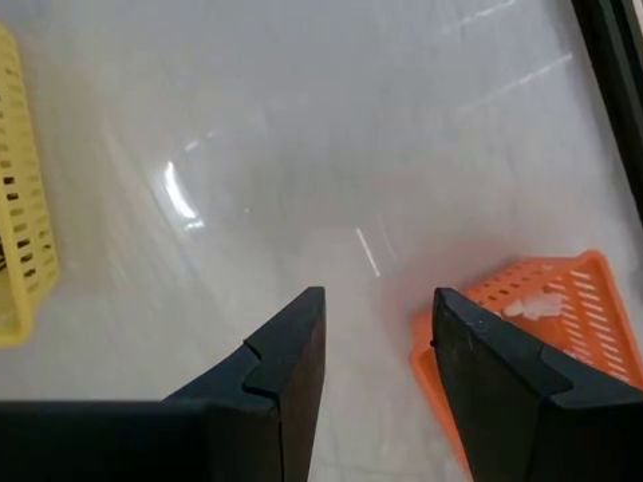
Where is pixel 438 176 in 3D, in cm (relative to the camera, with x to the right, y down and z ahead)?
(6.9, -3.8, 25.4)

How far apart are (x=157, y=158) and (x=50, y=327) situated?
0.368 feet

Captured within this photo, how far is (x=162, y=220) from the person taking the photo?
9.62 inches

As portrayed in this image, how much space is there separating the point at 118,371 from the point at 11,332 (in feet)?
0.25

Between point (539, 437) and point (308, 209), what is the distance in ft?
0.65

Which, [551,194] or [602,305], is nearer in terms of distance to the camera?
[602,305]

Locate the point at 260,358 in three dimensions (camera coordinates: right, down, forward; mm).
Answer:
(-10, 19, 71)

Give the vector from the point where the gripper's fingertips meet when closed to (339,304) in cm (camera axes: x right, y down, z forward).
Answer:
(-0.6, 2.0, 15.4)

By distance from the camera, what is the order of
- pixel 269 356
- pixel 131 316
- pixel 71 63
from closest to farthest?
pixel 269 356 → pixel 71 63 → pixel 131 316

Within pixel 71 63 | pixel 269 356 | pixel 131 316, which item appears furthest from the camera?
pixel 131 316

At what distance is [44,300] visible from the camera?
0.25 m

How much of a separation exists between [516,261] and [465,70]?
0.396 feet

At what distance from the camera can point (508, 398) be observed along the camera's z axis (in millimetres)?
68

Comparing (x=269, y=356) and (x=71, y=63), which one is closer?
(x=269, y=356)

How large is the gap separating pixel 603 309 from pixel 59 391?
30.9cm

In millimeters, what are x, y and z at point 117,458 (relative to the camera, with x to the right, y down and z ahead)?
(-16, 18, 36)

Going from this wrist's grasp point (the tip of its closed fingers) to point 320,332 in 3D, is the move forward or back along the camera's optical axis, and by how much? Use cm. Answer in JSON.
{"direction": "back", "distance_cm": 1.9}

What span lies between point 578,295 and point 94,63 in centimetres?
28.9

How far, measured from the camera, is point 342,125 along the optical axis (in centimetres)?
24.3

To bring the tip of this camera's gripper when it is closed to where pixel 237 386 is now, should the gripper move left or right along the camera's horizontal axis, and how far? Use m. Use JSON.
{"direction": "left", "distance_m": 0.029}

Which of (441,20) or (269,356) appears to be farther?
(441,20)

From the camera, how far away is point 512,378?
0.218 ft

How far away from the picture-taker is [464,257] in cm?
26.5

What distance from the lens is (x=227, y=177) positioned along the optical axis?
0.797 ft

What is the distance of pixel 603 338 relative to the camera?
24.0 centimetres

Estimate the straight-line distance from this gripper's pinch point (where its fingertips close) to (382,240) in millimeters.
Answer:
152

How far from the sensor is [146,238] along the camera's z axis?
0.805 ft
